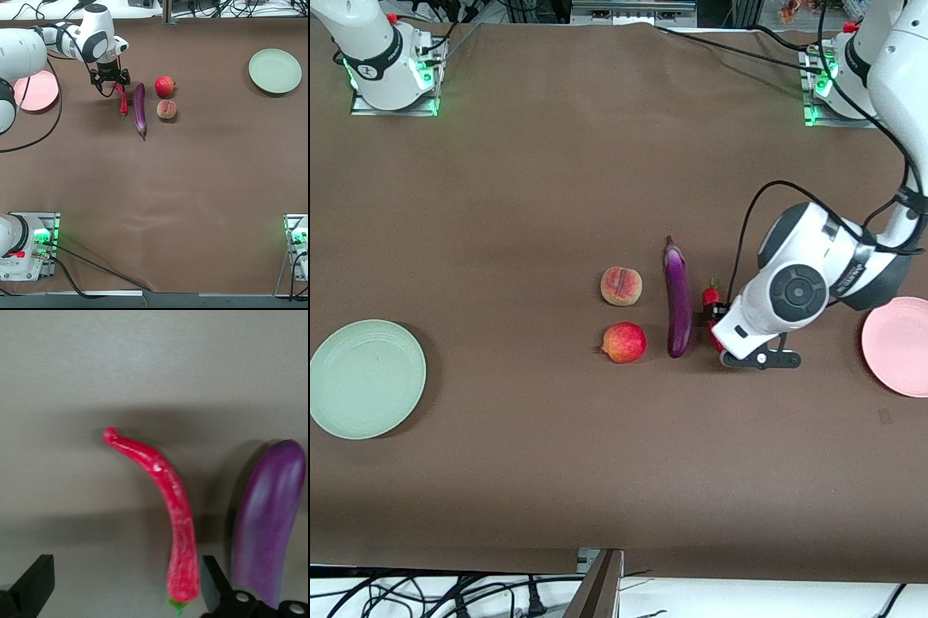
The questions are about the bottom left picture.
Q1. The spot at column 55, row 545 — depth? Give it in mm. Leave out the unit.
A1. 216

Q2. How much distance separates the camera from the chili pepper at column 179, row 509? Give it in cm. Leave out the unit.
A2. 19.0

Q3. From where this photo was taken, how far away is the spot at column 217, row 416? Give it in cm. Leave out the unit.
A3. 18.9

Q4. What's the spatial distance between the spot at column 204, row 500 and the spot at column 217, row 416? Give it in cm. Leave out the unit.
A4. 7.0

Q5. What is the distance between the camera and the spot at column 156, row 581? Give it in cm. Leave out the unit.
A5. 23.4

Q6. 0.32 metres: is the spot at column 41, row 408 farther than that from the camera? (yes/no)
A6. No.

